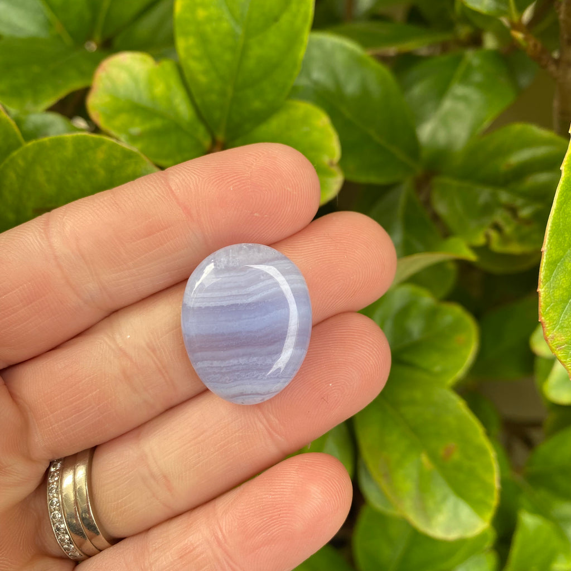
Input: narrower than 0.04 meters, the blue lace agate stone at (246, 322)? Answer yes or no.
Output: yes
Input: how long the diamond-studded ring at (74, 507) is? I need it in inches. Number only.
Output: 0.8
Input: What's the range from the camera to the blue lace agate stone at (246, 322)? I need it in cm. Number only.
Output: 16.2
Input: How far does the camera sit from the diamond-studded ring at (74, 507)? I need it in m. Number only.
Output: 0.167
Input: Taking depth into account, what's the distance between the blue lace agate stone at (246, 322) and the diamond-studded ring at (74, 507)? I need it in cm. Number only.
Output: 4.9
